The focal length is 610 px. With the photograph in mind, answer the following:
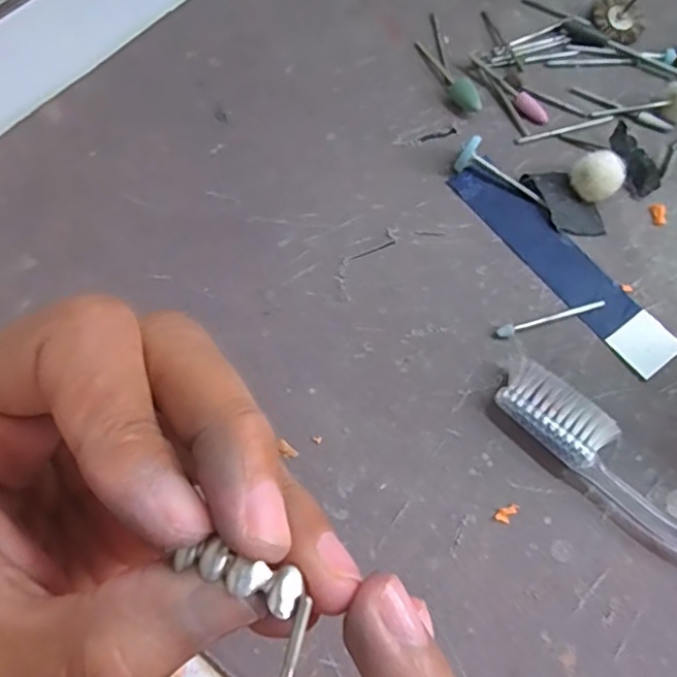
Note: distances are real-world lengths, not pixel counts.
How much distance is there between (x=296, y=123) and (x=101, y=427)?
0.586ft

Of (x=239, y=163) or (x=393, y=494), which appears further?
(x=239, y=163)

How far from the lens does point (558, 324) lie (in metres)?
0.219

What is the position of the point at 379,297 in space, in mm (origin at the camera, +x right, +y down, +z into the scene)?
(15, -15, 219)

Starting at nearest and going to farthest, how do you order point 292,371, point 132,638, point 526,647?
point 132,638
point 526,647
point 292,371

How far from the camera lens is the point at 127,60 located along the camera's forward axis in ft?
0.831

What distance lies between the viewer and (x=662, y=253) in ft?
0.764

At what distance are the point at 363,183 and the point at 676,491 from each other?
0.508 ft

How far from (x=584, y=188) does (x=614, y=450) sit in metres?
0.099

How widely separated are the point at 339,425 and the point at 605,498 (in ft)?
0.290

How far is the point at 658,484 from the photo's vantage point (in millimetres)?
199

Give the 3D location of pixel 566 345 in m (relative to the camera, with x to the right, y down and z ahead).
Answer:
(0.081, 0.002, 0.216)

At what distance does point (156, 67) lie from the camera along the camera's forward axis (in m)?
0.250

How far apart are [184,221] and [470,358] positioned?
116mm

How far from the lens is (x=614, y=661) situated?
7.02 inches

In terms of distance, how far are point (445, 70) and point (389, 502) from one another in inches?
7.22

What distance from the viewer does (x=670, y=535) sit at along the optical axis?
0.621 feet

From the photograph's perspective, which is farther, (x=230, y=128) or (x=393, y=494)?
(x=230, y=128)

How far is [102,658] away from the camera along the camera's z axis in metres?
0.099

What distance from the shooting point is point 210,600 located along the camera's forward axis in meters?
0.102

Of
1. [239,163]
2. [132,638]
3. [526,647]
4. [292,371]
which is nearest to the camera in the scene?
[132,638]

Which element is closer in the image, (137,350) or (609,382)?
(137,350)

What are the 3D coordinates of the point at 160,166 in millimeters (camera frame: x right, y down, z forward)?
(-69, -66, 235)
